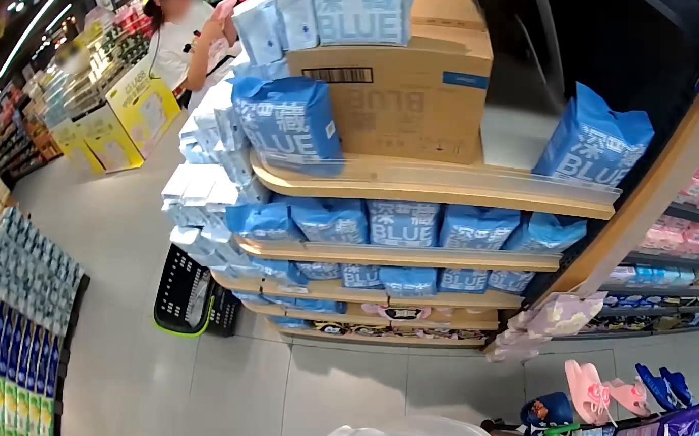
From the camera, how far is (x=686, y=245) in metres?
0.53

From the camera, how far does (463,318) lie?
43.80 inches

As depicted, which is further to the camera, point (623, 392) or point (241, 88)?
point (623, 392)

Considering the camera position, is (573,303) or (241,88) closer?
(241,88)

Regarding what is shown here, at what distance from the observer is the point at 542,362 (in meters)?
1.30

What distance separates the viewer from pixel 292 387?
1414 millimetres

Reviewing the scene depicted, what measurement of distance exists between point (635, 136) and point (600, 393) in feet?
2.31

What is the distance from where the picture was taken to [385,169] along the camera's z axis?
45.1cm

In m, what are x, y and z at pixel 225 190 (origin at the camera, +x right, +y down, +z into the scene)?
(-0.304, -0.072, 0.717)

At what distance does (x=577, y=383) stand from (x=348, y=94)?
0.88 meters

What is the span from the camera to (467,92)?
1.206ft

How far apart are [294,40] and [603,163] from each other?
447 millimetres

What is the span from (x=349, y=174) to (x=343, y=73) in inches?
6.00

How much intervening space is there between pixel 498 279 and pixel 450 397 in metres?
0.79

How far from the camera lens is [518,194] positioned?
0.45m

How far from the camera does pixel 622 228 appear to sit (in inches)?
15.49

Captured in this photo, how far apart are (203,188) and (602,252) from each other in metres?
0.91

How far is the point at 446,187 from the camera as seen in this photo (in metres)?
0.48

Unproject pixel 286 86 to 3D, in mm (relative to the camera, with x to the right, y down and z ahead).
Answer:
(-85, -168, 370)

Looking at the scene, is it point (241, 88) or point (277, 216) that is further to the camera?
point (277, 216)

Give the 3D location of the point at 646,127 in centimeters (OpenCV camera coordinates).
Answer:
(40.0, -14.8, 27.2)
